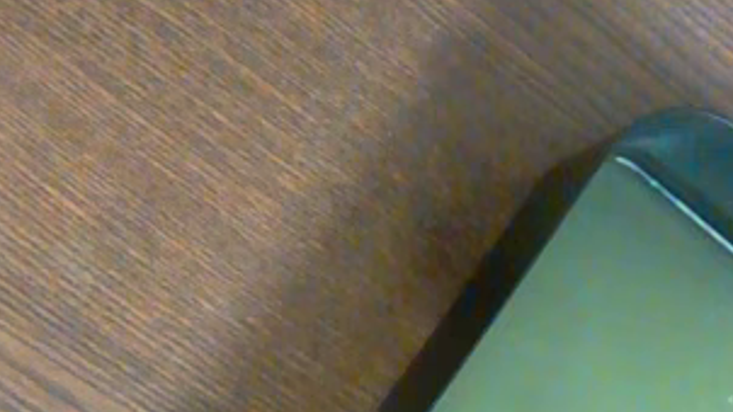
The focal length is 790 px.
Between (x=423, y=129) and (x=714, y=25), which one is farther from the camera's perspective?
(x=714, y=25)

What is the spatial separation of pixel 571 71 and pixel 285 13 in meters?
0.089

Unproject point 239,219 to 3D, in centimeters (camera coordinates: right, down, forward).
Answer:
(-3.7, 0.4, 22.6)

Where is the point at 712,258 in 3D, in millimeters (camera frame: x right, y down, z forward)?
(104, 17, 267)

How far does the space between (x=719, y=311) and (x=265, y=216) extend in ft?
0.476

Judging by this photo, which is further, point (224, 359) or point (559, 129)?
point (559, 129)

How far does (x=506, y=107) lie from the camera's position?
0.829 ft

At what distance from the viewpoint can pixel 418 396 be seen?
0.725ft

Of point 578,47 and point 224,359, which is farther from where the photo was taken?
point 578,47

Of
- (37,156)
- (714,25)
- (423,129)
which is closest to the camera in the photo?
(37,156)

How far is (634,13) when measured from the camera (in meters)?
0.267

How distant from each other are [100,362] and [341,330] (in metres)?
0.071

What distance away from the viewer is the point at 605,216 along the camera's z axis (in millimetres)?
256

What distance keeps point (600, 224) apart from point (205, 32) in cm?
13.1

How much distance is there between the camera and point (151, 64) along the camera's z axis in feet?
0.723

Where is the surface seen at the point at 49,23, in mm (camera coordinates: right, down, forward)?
(-88, -51, 212)

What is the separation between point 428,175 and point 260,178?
50mm

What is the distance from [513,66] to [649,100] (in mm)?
45

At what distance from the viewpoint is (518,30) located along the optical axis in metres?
0.255

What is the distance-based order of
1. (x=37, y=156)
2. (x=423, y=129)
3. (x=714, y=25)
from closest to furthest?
(x=37, y=156), (x=423, y=129), (x=714, y=25)

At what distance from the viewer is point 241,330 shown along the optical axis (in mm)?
224

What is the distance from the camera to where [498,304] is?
210 millimetres

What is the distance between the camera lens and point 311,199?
0.763 feet
